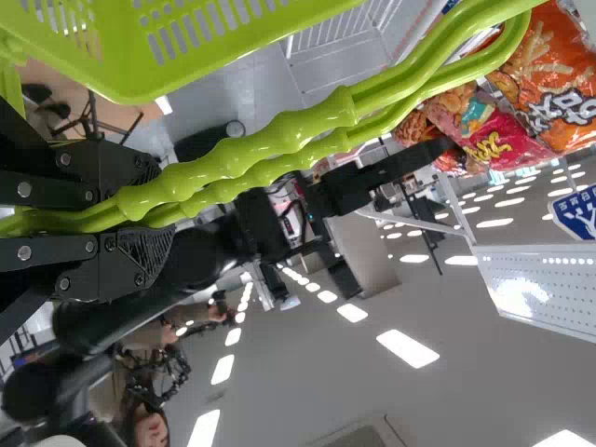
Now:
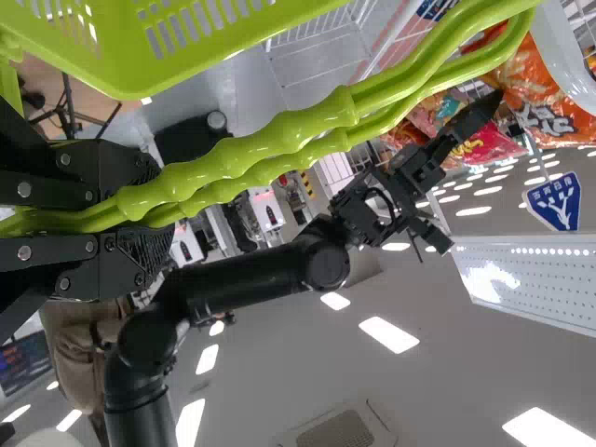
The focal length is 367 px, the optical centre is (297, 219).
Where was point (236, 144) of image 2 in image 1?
moved
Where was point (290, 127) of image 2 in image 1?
moved
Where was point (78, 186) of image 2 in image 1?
on the gripper
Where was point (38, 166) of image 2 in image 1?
on the gripper
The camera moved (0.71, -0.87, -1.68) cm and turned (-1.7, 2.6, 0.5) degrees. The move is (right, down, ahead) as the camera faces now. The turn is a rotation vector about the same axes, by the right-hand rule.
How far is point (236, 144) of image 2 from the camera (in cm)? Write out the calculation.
In image 1: it moved, so can't triangulate
Depth by eye ≈ 13.4 cm
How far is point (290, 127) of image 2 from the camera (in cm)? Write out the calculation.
In image 1: it moved, so can't triangulate
Depth by eye ≈ 13.3 cm
